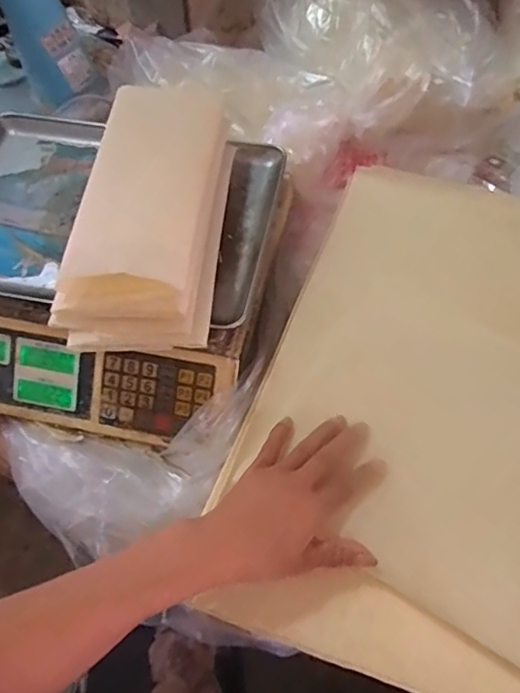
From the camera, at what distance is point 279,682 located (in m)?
0.870

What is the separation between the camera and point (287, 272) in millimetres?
594

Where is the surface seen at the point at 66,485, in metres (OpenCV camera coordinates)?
(-0.168, 0.122, 0.493)

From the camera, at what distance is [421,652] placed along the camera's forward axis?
16.32 inches

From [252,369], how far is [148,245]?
0.144 m

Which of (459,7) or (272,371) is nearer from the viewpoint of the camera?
(272,371)

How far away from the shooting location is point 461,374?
505mm

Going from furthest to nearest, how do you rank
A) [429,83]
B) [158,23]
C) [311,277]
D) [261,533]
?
[158,23] → [429,83] → [311,277] → [261,533]

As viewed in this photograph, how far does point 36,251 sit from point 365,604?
441 millimetres

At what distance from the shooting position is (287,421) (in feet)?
1.592

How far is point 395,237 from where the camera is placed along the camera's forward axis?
56.6cm

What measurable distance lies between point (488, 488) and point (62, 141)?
0.571 m

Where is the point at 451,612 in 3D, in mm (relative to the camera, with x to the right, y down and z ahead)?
(156, 216, 439)

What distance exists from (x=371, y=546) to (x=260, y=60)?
1.849 feet

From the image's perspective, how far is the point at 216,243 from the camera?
51.6 centimetres

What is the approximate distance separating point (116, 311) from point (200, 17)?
54.4cm

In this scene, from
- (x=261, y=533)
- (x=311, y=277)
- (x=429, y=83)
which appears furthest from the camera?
(x=429, y=83)

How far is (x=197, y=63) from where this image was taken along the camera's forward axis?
2.165ft

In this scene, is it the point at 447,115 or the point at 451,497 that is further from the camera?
the point at 447,115

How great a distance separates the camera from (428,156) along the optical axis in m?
0.695

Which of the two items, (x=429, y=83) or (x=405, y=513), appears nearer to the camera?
(x=405, y=513)

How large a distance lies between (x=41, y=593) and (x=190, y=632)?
6.72 inches

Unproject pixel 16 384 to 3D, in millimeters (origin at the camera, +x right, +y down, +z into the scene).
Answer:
(-231, 36, 539)
